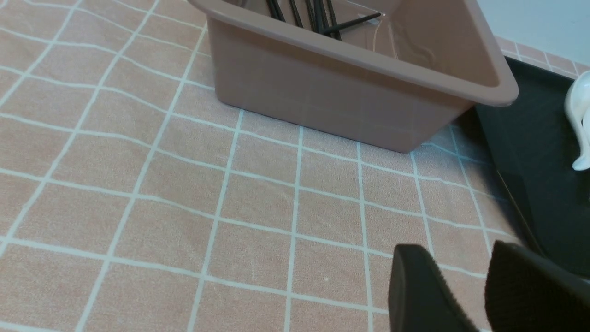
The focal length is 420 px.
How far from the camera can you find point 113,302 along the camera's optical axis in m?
0.204

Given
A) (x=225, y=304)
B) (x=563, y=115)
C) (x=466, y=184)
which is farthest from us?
(x=563, y=115)

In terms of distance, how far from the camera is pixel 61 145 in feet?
0.827

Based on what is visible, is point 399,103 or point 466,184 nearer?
point 399,103

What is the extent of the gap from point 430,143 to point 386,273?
0.159 meters

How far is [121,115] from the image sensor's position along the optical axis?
28.5cm

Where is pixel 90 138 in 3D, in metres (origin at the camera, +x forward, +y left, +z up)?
(0.263, 0.130, 0.021)

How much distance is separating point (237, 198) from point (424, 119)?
0.479ft

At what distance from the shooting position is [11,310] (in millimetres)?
186

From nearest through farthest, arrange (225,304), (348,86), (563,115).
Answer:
1. (225,304)
2. (348,86)
3. (563,115)

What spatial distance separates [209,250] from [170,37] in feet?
0.696

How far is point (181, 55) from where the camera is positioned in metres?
0.352

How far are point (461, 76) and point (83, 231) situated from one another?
0.285 meters

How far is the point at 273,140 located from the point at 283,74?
58 mm

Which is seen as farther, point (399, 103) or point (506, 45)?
point (506, 45)

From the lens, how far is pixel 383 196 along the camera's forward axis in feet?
1.059

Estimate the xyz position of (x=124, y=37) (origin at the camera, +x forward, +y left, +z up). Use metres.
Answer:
(0.342, 0.141, 0.110)

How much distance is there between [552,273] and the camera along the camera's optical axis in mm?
95

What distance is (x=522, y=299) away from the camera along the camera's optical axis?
10.2cm

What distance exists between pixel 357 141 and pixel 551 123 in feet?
0.823

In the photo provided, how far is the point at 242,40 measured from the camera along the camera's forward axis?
10.09 inches

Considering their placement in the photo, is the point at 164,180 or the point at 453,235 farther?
the point at 453,235

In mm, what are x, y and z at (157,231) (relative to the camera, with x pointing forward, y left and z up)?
(237, 79, -34)
